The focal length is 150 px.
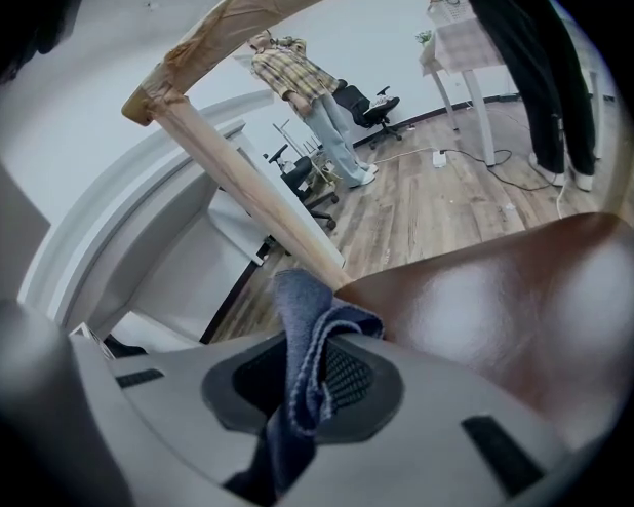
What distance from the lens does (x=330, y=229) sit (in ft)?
3.633

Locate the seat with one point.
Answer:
(503, 301)

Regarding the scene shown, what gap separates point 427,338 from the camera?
8.9 cm

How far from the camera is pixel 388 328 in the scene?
0.364 feet

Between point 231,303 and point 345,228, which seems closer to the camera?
point 345,228

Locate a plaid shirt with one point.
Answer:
(296, 78)

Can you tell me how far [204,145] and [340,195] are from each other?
1452mm

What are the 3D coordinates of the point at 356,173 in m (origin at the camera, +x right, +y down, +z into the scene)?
(0.342, -0.681, 1.230)

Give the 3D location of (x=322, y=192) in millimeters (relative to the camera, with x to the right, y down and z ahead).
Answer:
(59, -616, 1503)

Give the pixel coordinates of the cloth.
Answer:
(306, 347)

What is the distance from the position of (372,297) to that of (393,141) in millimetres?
2314

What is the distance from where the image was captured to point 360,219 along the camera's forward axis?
978 mm

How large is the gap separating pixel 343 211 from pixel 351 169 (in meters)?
0.404

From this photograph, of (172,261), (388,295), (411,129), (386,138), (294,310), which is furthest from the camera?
(386,138)

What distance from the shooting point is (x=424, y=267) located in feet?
0.404

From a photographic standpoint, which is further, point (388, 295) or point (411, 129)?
point (411, 129)

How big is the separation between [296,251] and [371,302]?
8.2 cm

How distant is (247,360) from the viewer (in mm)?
58

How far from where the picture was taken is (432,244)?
56.1 cm

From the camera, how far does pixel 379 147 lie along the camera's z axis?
1.760 m
